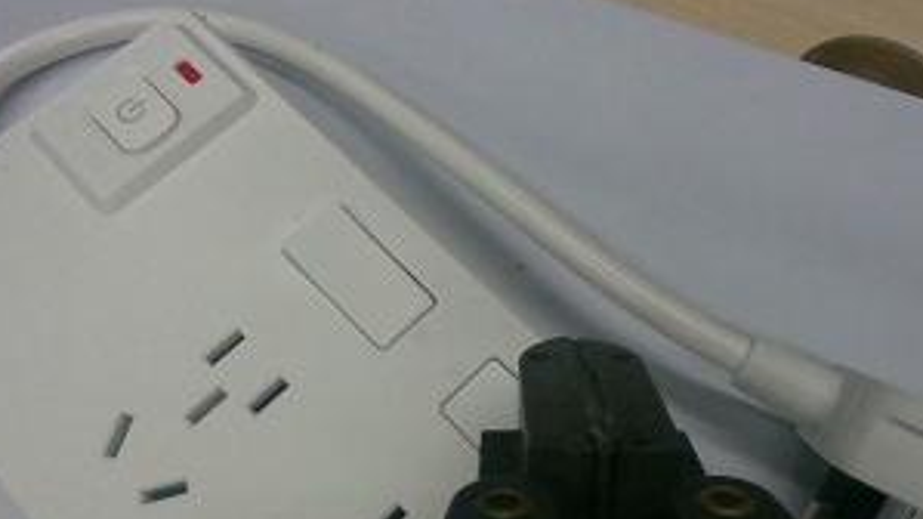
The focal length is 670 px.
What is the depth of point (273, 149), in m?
0.133
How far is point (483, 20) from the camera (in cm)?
17.3
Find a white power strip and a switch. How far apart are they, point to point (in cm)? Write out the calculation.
White power strip: pixel (214, 353), depth ≈ 12.0 cm
Switch: pixel (131, 109), depth ≈ 13.3 cm
Gap in the image plane ≈ 5.4 cm
Depth gap = 13.3 - 12.0 = 1.3 cm
Distance = √(gap in the image plane² + depth gap²) = √(5.4² + 1.3²) = 5.6 cm
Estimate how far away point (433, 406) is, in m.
0.115
